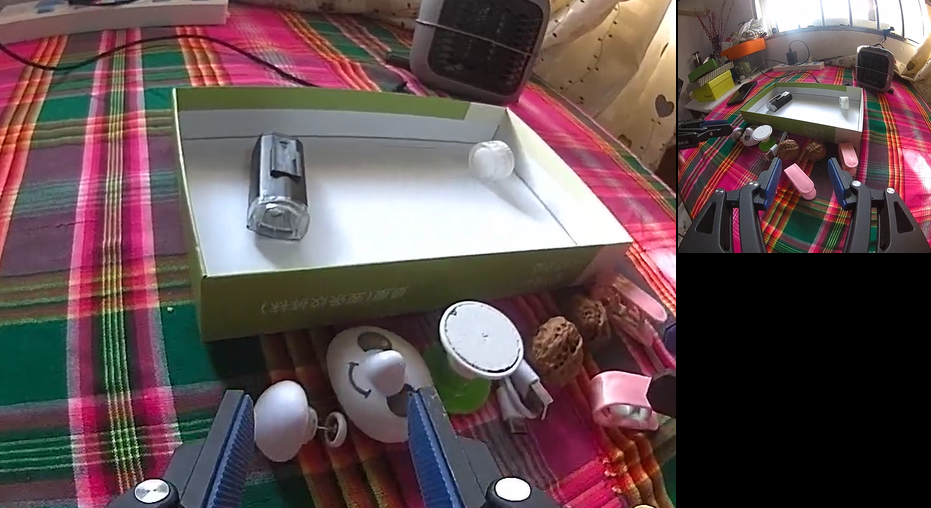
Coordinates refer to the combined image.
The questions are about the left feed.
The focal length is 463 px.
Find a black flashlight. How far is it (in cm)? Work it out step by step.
Pixel: (276, 183)
Opposite edges: (250, 187), (306, 187)
Size in pixels = 306 − 250 = 56 px
Physical size ≈ 2.7 cm
Distance = focal length × physical size / size in pixels = 463 × 2.7 / 56 = 22.3 cm
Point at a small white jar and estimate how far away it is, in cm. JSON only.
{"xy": [491, 159], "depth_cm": 28.1}
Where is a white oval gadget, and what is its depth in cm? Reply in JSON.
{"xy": [373, 391], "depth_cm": 15.0}
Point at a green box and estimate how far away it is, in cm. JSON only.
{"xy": [405, 290], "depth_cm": 18.4}
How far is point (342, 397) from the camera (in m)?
0.152
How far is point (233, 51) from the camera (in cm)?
36.9
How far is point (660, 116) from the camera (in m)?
0.757
